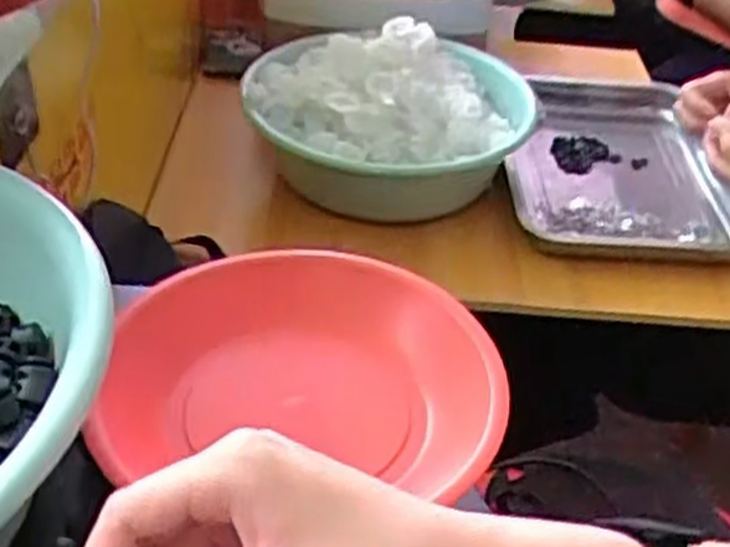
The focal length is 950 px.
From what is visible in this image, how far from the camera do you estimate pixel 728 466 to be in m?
1.475

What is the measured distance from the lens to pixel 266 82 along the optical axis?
40.80 inches

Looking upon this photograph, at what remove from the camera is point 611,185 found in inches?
45.55

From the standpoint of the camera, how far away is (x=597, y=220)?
1.013 metres

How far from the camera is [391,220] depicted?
3.247 feet

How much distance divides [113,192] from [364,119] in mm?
453

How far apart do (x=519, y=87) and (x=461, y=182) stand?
0.934 feet

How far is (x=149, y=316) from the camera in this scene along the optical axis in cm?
47.7

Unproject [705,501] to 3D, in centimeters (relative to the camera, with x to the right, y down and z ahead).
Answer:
(53.9, 36.1, 149.4)

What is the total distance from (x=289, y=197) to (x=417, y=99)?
0.629 feet

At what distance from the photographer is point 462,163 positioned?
959 millimetres

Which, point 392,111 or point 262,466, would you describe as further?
point 392,111

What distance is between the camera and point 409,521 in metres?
0.286

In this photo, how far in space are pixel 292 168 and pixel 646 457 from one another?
2.594 ft

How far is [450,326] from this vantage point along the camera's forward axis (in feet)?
1.699

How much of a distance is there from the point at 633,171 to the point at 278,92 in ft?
1.480

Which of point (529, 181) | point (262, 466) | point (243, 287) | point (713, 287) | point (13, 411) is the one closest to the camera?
point (262, 466)

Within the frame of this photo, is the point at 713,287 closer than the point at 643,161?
Yes

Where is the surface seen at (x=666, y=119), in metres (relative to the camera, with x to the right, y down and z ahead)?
(0.390, -0.200, 1.224)

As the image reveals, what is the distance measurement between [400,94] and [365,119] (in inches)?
2.31

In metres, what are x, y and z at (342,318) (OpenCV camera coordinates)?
(-0.013, 0.025, 0.543)

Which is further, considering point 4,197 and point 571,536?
point 4,197

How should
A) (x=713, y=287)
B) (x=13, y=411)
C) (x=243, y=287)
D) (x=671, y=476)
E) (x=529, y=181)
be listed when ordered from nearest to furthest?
1. (x=13, y=411)
2. (x=243, y=287)
3. (x=713, y=287)
4. (x=529, y=181)
5. (x=671, y=476)
